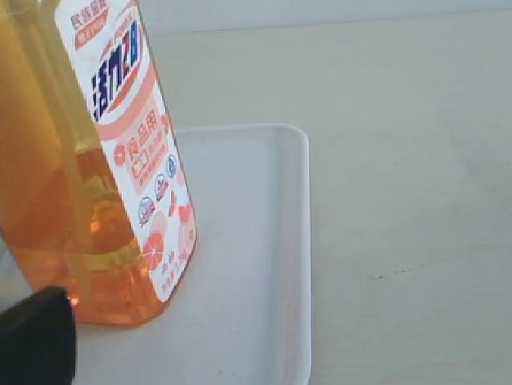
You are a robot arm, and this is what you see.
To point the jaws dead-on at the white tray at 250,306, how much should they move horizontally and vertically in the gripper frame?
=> Move 4 cm left and 12 cm down.
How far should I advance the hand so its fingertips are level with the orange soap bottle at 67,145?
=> Looks like 15 cm.
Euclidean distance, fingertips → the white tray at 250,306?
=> I estimate 23 cm.
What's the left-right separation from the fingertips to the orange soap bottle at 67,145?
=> It's 11 cm left.
